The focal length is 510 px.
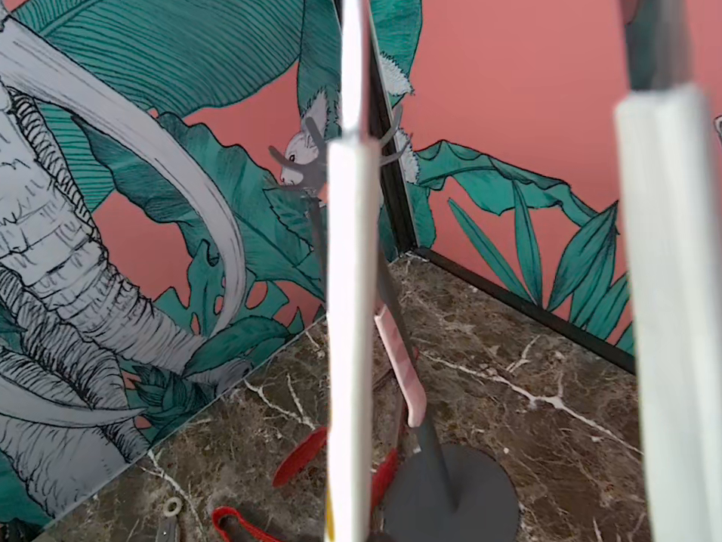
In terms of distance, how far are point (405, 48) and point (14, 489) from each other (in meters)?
0.775

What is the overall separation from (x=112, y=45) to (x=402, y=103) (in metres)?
0.398

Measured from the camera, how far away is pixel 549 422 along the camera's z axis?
60.0 centimetres

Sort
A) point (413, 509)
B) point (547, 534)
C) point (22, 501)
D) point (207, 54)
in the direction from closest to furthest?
point (547, 534) → point (413, 509) → point (207, 54) → point (22, 501)

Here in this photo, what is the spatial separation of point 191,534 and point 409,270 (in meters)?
0.484

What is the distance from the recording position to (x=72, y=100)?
1.790 ft

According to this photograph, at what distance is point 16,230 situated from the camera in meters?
0.558

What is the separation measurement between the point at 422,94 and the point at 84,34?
42.7 cm

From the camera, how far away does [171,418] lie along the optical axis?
78.3 cm

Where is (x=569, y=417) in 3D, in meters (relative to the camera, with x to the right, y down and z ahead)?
(0.239, 0.158, 0.599)

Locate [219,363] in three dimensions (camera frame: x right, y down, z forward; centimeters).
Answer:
(-22.8, 13.9, 80.1)

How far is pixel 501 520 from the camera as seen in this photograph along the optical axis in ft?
1.735

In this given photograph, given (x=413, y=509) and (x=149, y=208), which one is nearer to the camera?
(x=413, y=509)

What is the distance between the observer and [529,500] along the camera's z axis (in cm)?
54.2

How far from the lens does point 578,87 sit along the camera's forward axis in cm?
53.4

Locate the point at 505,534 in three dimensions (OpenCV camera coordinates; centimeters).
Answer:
(14.4, 24.6, 51.8)

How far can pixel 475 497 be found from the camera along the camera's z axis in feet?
1.805

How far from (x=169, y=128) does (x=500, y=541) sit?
0.573 meters

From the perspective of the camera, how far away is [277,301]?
32.55 inches

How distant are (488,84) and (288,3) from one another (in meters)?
0.278

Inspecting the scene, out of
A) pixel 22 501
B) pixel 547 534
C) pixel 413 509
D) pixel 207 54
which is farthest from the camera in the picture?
pixel 22 501

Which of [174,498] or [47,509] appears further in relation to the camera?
[47,509]

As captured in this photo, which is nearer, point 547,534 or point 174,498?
point 547,534
